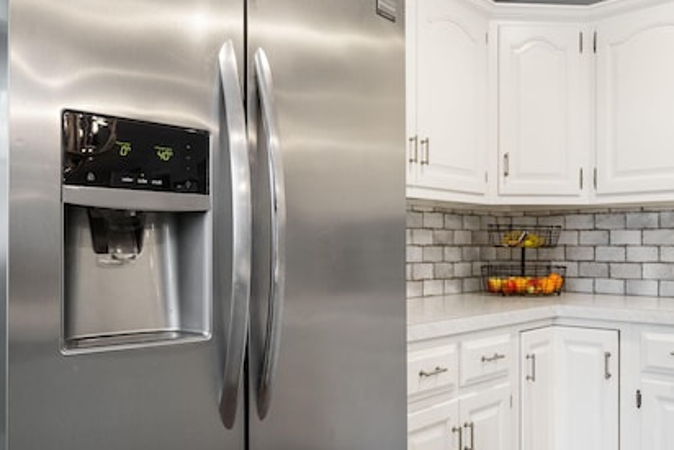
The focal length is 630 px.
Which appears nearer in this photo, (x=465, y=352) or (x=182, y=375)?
(x=182, y=375)

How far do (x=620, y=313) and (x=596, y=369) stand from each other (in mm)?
247

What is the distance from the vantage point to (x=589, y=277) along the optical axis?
9.73 feet

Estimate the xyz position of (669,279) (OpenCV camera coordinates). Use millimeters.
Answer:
(1500, 242, 2688)

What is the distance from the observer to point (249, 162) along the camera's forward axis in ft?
3.69

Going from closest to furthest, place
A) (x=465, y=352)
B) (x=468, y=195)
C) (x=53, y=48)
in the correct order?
(x=53, y=48)
(x=465, y=352)
(x=468, y=195)

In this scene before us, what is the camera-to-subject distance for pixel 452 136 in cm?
243

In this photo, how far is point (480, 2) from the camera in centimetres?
259

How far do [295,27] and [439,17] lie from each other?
129 cm

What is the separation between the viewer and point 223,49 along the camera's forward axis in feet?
3.65

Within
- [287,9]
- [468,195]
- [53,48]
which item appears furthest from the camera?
[468,195]

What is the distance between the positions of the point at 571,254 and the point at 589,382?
0.86 meters

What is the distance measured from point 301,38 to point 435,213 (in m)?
1.74

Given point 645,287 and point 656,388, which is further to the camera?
point 645,287

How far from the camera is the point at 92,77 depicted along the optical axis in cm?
97

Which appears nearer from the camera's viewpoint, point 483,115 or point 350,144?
point 350,144

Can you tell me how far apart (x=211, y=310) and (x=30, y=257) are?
0.95ft

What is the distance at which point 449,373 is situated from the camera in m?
1.95

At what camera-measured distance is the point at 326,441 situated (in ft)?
4.15

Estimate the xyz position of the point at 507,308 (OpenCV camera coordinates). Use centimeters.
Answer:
(64, 31, 227)

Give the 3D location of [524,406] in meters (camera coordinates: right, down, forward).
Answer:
(0.71, 0.69, 2.29)

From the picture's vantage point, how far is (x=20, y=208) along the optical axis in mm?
896

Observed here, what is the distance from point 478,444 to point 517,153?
1.26m
